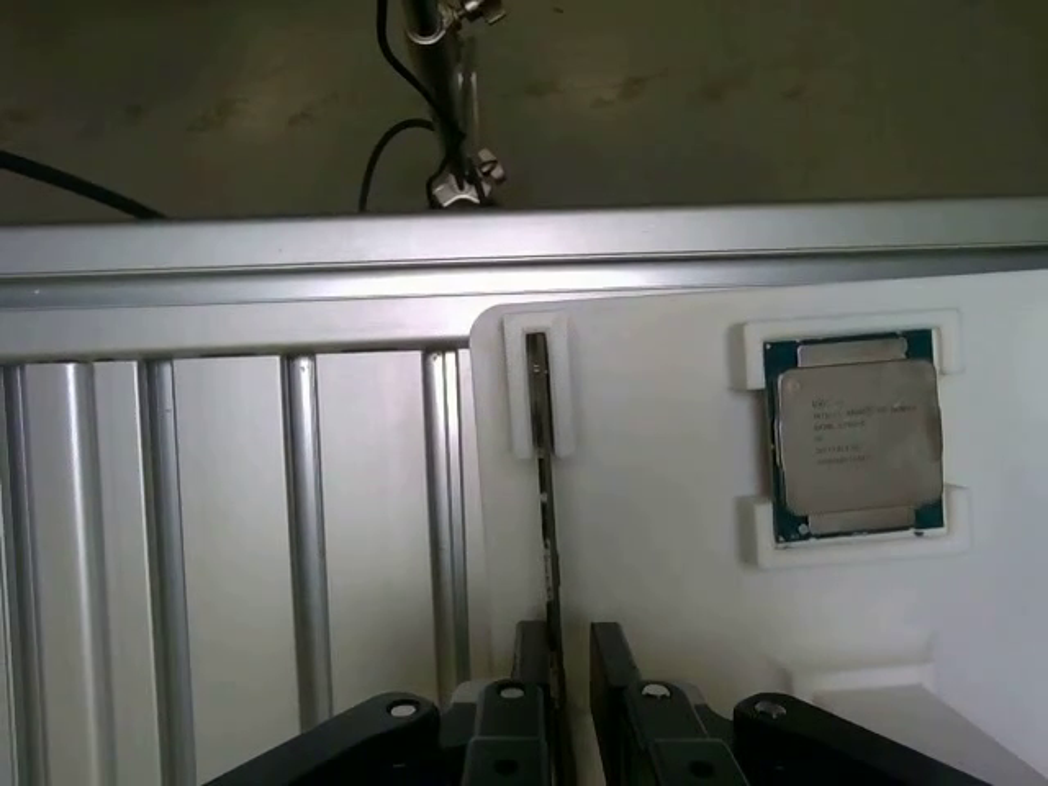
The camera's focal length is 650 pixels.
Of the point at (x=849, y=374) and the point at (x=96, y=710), the point at (x=849, y=374) is higher.
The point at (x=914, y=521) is 2.1 cm above the table.
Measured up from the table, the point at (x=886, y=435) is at 2.4 cm.
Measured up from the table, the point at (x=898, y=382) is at 2.4 cm.
